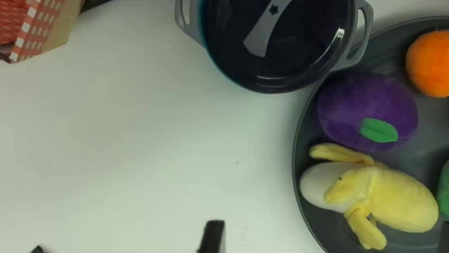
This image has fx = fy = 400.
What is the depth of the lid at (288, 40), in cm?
29.8
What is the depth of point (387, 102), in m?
0.313
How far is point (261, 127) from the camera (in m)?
0.388
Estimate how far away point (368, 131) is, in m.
0.320
